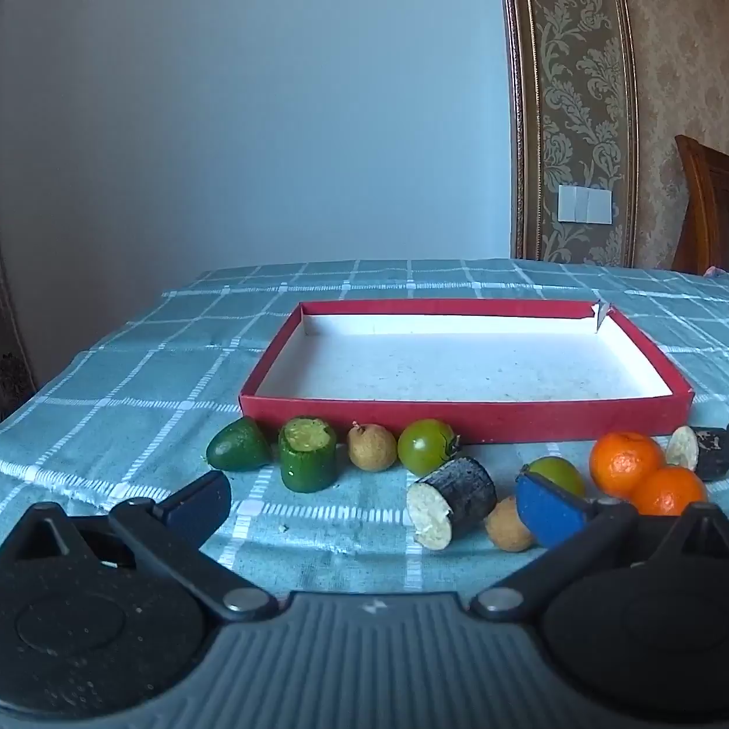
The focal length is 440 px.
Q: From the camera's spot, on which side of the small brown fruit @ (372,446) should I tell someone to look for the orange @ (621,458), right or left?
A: right
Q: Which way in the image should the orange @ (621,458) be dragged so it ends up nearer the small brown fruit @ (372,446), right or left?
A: left
